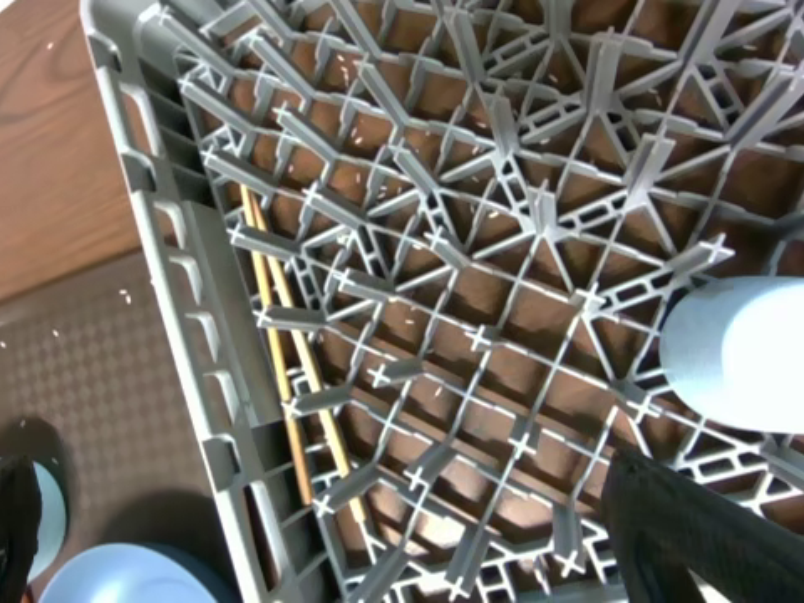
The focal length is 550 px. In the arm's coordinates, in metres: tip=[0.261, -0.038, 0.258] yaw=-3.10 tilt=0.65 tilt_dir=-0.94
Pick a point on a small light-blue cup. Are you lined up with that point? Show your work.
Small light-blue cup: pixel (778, 350)
Going straight down, the gripper lands at: (492, 395)
Error right in the image ≈ 0.114 m
Error up in the image ≈ 0.027 m
Image right, in the arm's axes = (cos(yaw), sin(yaw)) = (cos(-3.10), sin(-3.10)) = (-0.999, -0.042)
Image up, in the arm's axes = (-sin(yaw), cos(yaw)) = (0.042, -0.999)
Move = error right × image right + error up × image up = 0.114 × (-0.999, -0.042) + 0.027 × (0.042, -0.999) = (-0.113, -0.032) m
Target = tip + move = (0.261, -0.038) + (-0.113, -0.032) = (0.148, -0.070) m
Distance to move = √((-0.113)² + (-0.032)²) = 0.117 m
Lined up (within 0.02 m)? 0.117 ≥ 0.02, so no
